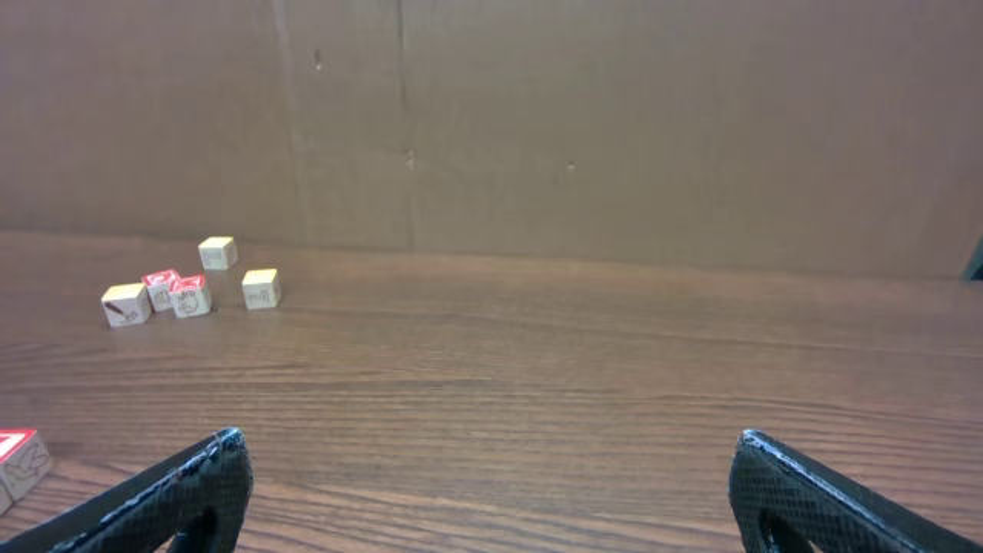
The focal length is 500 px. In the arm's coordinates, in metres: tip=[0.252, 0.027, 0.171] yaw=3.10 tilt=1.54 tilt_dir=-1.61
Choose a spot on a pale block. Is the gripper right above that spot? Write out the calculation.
Pale block: pixel (33, 469)
Where the gripper would land: below the picture
Error right in the picture ≈ -0.283 m
Error up in the picture ≈ 0.151 m
Picture right, in the arm's axes = (cos(yaw), sin(yaw)) = (cos(3.10), sin(3.10)) = (-0.999, 0.042)
Picture up, in the arm's axes = (-sin(yaw), cos(yaw)) = (-0.042, -0.999)
Move = error right × picture right + error up × picture up = -0.283 × (-0.999, 0.042) + 0.151 × (-0.042, -0.999) = (0.276, -0.163) m
Goal = tip + move = (0.252, 0.027) + (0.276, -0.163) = (0.528, -0.136) m
Distance to move = √(0.276² + (-0.163)²) = 0.321 m
Lined up (within 0.02 m)? 0.321 ≥ 0.02, so no
